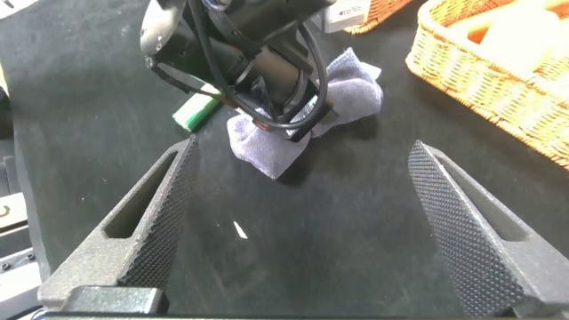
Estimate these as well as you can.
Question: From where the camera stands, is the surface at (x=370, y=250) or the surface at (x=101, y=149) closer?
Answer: surface at (x=370, y=250)

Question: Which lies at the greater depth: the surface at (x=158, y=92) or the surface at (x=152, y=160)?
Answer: surface at (x=158, y=92)

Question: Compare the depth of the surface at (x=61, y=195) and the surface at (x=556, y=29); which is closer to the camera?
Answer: surface at (x=556, y=29)

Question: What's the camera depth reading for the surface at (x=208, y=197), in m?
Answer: 0.316

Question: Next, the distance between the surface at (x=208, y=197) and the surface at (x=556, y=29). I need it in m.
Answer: 0.402

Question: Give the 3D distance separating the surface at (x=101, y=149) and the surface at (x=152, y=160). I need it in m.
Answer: 0.080

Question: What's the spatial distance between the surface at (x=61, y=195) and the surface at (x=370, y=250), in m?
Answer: 0.363

